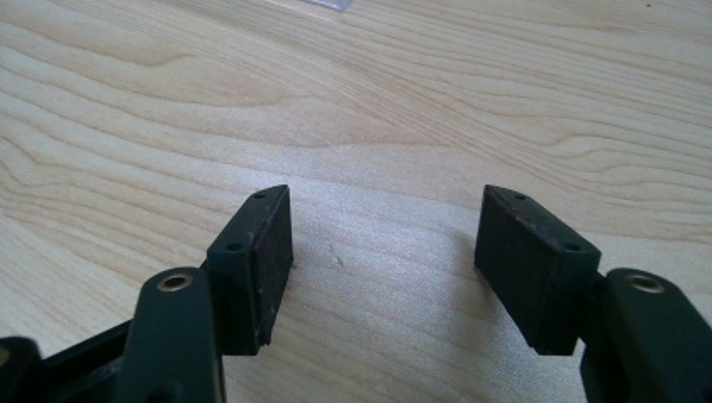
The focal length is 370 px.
Question: Say the depth of the point at (219,187). Report lengths in millimetres.
Answer: 118

Question: How far away does the point at (428,288) sit from the point where this was shot? Report lengths in millimetres.
Answer: 102

Question: Checking: how far is the point at (417,24) from my camera right now? Report lengths in millimetres.
Answer: 159

Question: Which object lies further away from the lens, the point at (95,239) or the point at (277,55)?
Answer: point at (277,55)

